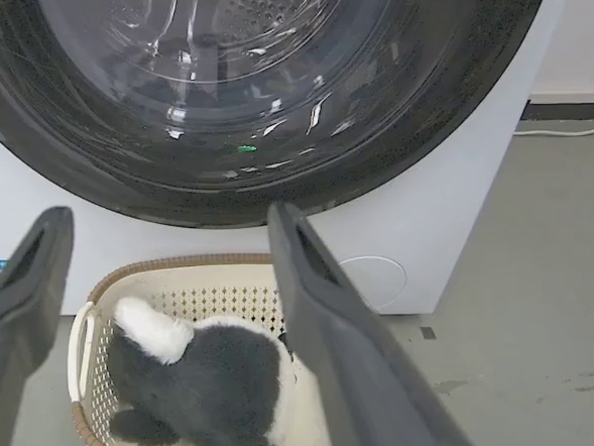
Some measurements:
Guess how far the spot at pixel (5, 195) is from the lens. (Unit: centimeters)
49 cm
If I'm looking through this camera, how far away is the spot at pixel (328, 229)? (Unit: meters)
0.58 m
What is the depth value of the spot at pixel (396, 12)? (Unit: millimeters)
418 mm
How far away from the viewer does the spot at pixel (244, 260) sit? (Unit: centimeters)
59 cm
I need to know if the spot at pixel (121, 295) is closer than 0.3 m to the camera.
No
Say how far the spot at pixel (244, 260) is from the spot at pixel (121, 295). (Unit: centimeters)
15 cm
